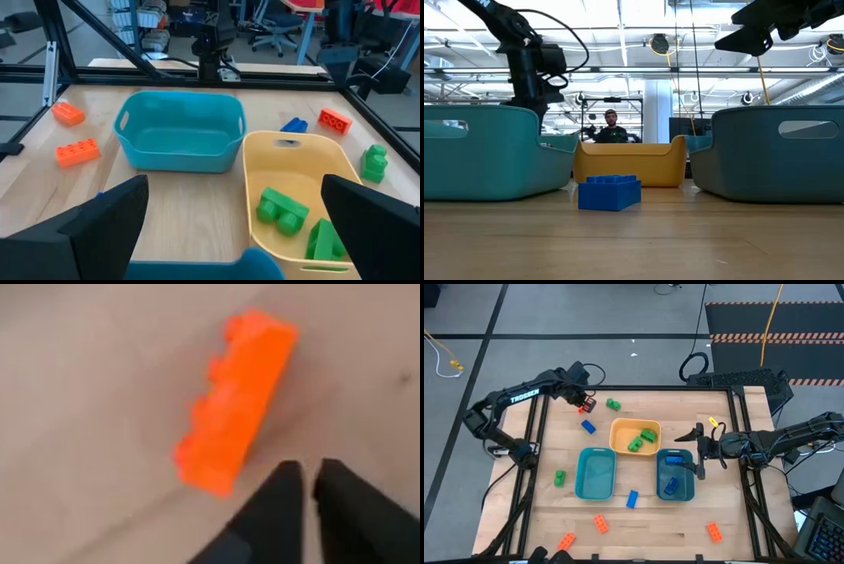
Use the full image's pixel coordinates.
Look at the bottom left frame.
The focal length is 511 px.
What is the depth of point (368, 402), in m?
0.21
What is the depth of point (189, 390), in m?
0.21
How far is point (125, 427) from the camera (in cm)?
21.2
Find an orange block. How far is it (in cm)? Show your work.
Location: (238, 401)
Opposite edges: (196, 487), (268, 316)
Apparent size = √((268 - 196)² + (487 - 316)²) = 186 px
True size ≈ 6.6 cm
Distance from the camera = focal length · true size / apparent size = 511 · 6.6 / 186 = 18.1 cm
